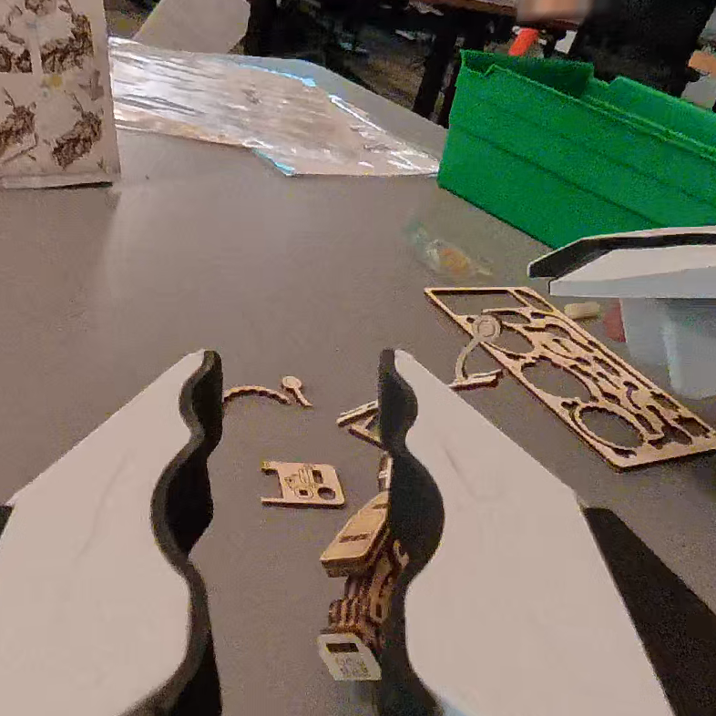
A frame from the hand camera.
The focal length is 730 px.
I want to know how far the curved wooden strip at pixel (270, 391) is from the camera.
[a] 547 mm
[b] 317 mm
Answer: [b]
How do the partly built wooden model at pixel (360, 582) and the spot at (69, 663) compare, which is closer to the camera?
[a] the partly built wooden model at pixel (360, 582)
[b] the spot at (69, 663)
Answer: [b]
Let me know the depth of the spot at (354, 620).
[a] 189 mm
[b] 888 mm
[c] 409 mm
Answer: [a]
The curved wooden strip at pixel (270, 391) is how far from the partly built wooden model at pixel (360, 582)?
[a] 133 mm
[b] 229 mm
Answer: [a]
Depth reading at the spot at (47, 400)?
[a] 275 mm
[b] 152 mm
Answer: [a]
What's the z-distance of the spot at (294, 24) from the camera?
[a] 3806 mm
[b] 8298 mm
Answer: [a]
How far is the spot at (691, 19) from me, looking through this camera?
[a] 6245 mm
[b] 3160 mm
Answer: [b]
